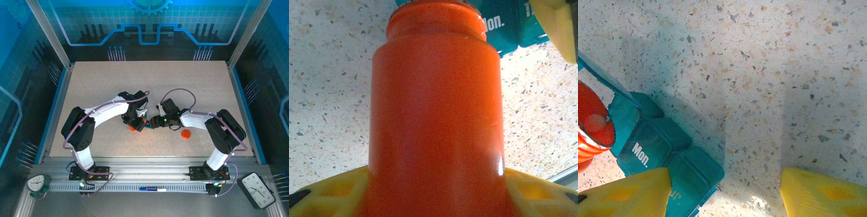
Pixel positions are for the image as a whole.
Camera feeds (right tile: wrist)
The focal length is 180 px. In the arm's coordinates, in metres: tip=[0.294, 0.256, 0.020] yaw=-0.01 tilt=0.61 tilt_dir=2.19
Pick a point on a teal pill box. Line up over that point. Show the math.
Teal pill box: pixel (664, 156)
Spot straight below the gripper: (733, 169)
Gap right in the image: about -0.032 m
Gap up in the image: about 0.010 m
Image right, in the arm's axes = (cos(yaw), sin(yaw)) = (cos(-0.01), sin(-0.01)) = (1.000, -0.010)
Image up, in the arm's axes = (-sin(yaw), cos(yaw)) = (0.010, 1.000)
Move = gap right * image right + gap up * image up = -0.032 * (1.000, -0.010) + 0.010 * (0.010, 1.000) = (-0.032, 0.010) m
Target = tip + move = (0.294, 0.256) + (-0.032, 0.010) = (0.262, 0.266) m
Distance to move = sqrt((-0.032)^2 + 0.010^2) = 0.034 m
Lined up to begin with (within 0.02 m)? 0.034 >= 0.02, so no
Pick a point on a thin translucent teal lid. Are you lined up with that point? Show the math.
Thin translucent teal lid: pixel (605, 77)
Spot straight below the gripper: (733, 169)
Gap right in the image: about -0.064 m
Gap up in the image: about 0.053 m
Image right, in the arm's axes = (cos(yaw), sin(yaw)) = (cos(-0.01), sin(-0.01)) = (1.000, -0.010)
Image up, in the arm's axes = (-sin(yaw), cos(yaw)) = (0.010, 1.000)
Move = gap right * image right + gap up * image up = -0.064 * (1.000, -0.010) + 0.053 * (0.010, 1.000) = (-0.063, 0.054) m
Target = tip + move = (0.294, 0.256) + (-0.063, 0.054) = (0.231, 0.310) m
Distance to move = sqrt((-0.063)^2 + 0.054^2) = 0.083 m
Lined up (within 0.02 m)? 0.083 >= 0.02, so no
